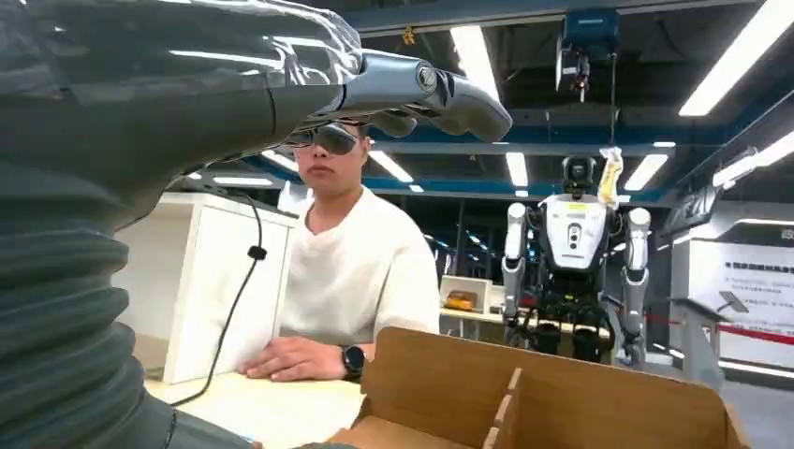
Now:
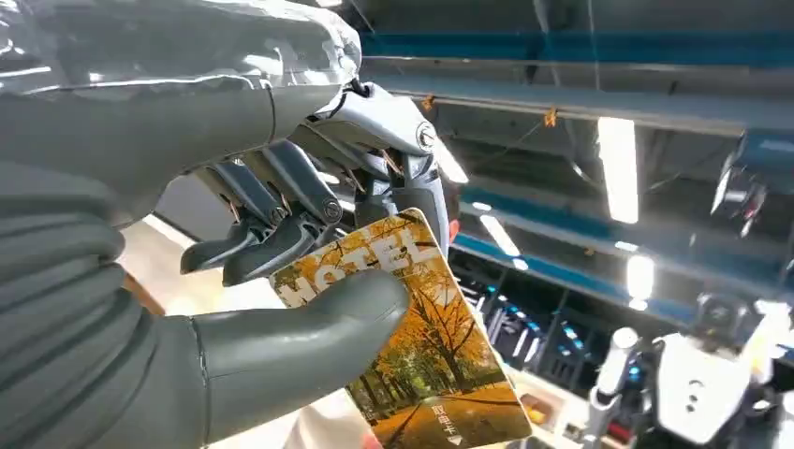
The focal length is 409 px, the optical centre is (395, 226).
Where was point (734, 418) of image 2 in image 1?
[602, 241]
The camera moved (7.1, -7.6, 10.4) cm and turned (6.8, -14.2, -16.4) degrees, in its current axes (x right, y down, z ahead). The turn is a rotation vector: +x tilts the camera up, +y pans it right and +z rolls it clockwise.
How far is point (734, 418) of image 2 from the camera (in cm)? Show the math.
In image 1: (602, 241)
Lens distortion: small
Corrected for the turn = (602, 241) rotated by (-6.8, 14.2, 16.4) degrees = (732, 383)
Disparity in y = 383 - 418 = -35 px
Pixels from centre = 383 - 226 = 157 px
Depth = (focal length × move down - pixels from centre × move ahead) / disparity = (409 × (-7.6) - 157 × 10.4) / (-35) = (-3108.4 - 1632.8) / (-35) = -4741.2 / (-35) = 135.5 cm
